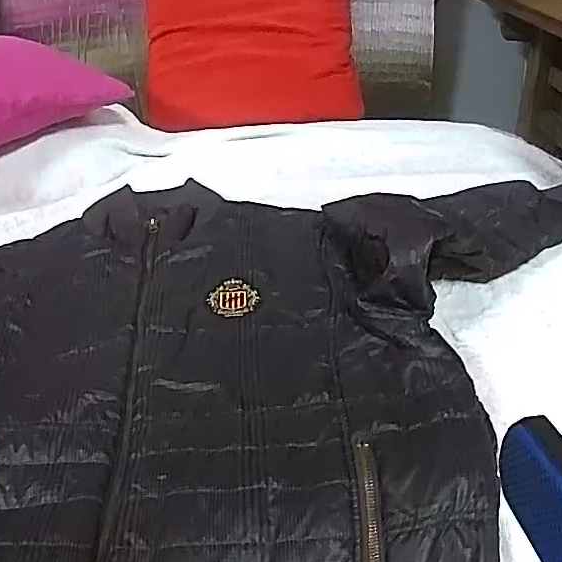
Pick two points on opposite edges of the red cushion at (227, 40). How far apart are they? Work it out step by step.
Physical size: about 38.6 cm
Opposite edges: (148, 46), (351, 33)
Size in the image = sqrt((351 - 148)^2 + (46 - 33)^2) = 203 px
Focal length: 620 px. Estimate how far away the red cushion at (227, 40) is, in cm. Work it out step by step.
Distance from the camera = focal length * physical size / size in the image = 620 * 38.6 / 203 = 117.9 cm
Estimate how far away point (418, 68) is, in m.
1.23
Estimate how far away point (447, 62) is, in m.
1.25
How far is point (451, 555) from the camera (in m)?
0.32
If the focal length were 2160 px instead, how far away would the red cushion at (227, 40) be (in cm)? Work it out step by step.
Distance from the camera = focal length * physical size / size in the image = 2160 * 38.6 / 203 = 410.7 cm
